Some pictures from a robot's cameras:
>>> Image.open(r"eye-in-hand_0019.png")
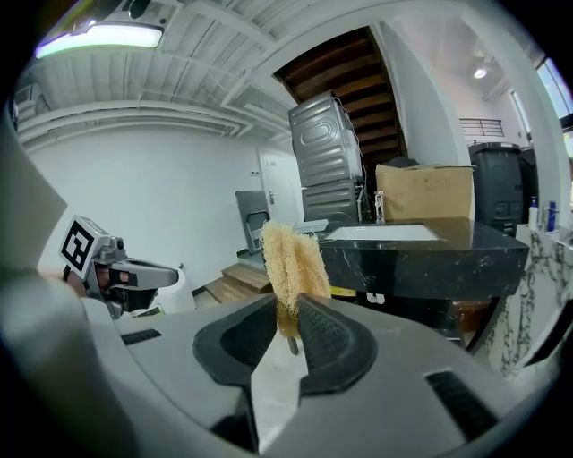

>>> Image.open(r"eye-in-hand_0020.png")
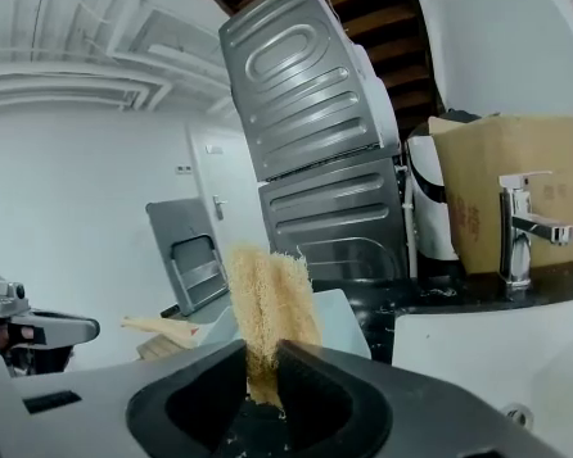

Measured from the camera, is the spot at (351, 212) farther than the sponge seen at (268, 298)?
yes
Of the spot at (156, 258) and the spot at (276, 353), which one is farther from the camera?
the spot at (156, 258)
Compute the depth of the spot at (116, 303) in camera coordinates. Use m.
1.20 meters
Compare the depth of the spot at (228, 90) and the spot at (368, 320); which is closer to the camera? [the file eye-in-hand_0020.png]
the spot at (368, 320)
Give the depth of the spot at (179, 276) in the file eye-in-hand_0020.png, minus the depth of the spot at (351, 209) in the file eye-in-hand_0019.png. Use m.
0.52 meters
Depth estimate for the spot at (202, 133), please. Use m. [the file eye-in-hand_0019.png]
1.75 meters
